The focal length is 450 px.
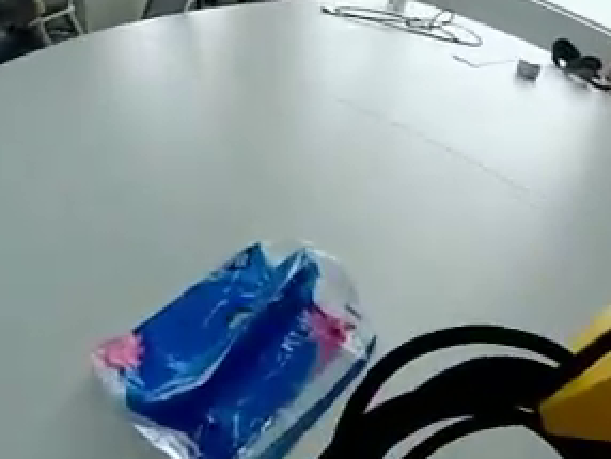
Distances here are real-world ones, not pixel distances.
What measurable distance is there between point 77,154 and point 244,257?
9.84 inches

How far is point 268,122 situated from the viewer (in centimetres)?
48.0

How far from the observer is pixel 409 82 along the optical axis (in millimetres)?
660

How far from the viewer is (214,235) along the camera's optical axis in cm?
32.0

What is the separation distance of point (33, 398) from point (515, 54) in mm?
1283

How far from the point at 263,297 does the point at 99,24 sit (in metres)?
3.250

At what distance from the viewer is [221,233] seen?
0.323 metres

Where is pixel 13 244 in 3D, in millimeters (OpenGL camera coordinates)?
(-225, 1, -298)

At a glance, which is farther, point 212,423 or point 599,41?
point 599,41

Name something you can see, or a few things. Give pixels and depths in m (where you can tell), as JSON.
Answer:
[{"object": "black cable coil", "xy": [473, 457]}, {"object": "white office table", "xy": [291, 116], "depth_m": 0.497}]

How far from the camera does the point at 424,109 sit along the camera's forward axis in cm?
56.9

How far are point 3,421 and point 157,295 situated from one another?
12.3cm

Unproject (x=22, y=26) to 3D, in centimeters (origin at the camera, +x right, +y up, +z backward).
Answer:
(-154.8, 120.6, -195.3)

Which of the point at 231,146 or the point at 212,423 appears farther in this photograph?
the point at 231,146

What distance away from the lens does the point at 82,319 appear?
0.249m

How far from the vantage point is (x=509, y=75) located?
84.3 centimetres

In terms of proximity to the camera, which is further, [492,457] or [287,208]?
[287,208]

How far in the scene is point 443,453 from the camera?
0.201 m
